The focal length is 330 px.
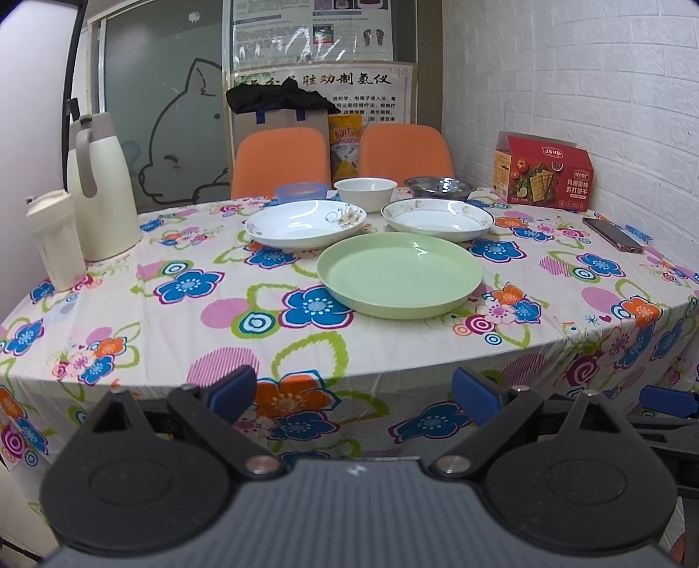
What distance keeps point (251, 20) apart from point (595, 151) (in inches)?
62.05

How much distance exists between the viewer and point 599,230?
1.703 feet

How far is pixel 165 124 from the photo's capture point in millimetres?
1345

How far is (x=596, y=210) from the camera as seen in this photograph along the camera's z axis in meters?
0.637

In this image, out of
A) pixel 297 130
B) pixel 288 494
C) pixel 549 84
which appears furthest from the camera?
pixel 297 130

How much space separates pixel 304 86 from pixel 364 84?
29.6cm

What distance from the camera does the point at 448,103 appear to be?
54.88 inches

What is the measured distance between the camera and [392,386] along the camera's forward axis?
0.251m

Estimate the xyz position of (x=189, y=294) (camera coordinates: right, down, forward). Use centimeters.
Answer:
(-19.9, 0.5, 34.1)

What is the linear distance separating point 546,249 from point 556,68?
0.654 meters

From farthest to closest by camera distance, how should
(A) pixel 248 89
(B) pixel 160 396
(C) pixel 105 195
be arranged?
1. (A) pixel 248 89
2. (C) pixel 105 195
3. (B) pixel 160 396

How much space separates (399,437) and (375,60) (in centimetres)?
163.6

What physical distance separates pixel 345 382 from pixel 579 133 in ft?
2.790

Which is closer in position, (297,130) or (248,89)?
(297,130)

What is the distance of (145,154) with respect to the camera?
1.393 metres

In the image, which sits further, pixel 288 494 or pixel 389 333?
pixel 389 333

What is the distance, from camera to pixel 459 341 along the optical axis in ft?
0.888

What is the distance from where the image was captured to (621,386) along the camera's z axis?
347 millimetres

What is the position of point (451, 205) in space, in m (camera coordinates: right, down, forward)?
(0.159, -0.150, 0.548)

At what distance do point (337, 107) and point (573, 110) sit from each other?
102.8 centimetres

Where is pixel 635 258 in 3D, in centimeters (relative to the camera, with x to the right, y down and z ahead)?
(48.9, -5.6, 42.4)

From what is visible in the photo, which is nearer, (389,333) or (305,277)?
(389,333)

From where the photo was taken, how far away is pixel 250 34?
1.160 meters
